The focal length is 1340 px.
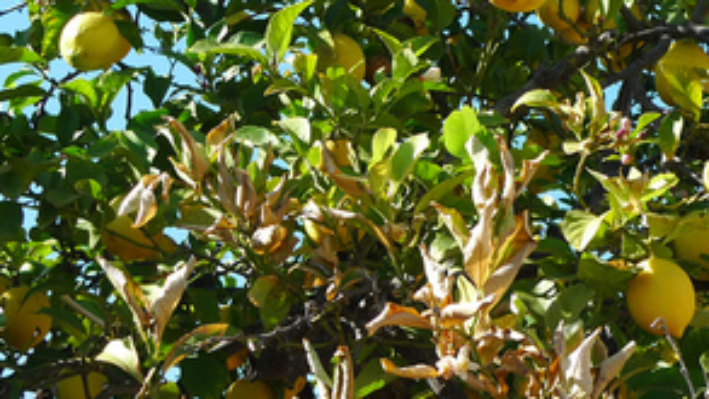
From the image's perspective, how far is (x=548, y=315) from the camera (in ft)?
7.65

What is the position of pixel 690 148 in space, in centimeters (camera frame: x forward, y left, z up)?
(375, -94, 14)

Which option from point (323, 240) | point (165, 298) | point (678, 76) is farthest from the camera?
point (678, 76)

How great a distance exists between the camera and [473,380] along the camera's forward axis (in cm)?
172

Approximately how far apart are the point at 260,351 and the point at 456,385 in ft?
1.38

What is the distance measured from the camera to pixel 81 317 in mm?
2741

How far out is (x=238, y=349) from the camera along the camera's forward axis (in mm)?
3109

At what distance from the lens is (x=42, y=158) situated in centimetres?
281

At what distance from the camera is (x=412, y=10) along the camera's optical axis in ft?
11.7

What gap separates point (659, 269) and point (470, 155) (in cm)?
48

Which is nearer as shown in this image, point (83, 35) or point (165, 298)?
point (165, 298)

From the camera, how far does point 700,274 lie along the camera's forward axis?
2.99 metres

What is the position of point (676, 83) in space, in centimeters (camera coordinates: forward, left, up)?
(279, -67, 24)

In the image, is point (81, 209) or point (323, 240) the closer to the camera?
point (323, 240)

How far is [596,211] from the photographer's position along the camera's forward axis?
335 centimetres

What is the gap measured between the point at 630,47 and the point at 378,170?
5.15 ft

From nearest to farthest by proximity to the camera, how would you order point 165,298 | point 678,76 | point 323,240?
point 165,298
point 323,240
point 678,76

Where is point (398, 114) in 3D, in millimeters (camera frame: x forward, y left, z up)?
(2802, -91, 178)

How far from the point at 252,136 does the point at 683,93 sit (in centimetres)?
91

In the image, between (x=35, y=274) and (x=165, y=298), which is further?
(x=35, y=274)

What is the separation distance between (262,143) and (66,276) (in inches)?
26.2

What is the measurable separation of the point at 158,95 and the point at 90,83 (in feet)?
0.80

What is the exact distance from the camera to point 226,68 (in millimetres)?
3321
